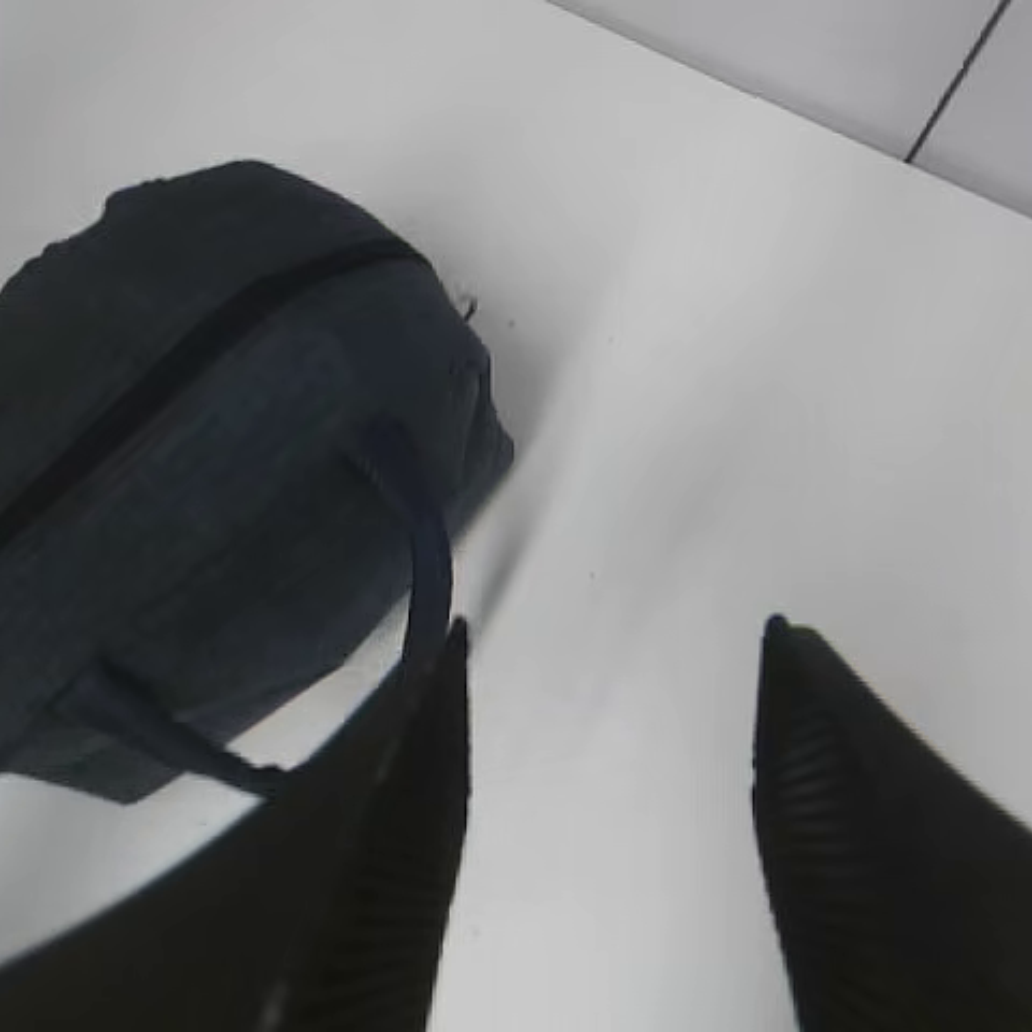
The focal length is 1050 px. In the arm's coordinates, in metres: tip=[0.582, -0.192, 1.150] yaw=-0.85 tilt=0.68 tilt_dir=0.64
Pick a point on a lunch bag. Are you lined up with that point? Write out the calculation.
Lunch bag: at (166, 431)
Going straight down, the gripper lands at: (545, 738)
Error right in the picture ≈ -0.118 m
Error up in the picture ≈ 0.089 m
Picture right, in the arm's axes = (cos(yaw), sin(yaw)) = (cos(-0.85), sin(-0.85)) = (0.660, -0.751)
Picture up, in the arm's axes = (-sin(yaw), cos(yaw)) = (0.751, 0.660)
Move = error right × picture right + error up × picture up = -0.118 × (0.660, -0.751) + 0.089 × (0.751, 0.660) = (-0.011, 0.147) m
Goal = tip + move = (0.582, -0.192) + (-0.011, 0.147) = (0.571, -0.045) m
Length of the move = √((-0.011)² + 0.147²) = 0.147 m
Lined up (within 0.02 m)? 0.147 ≥ 0.02, so no
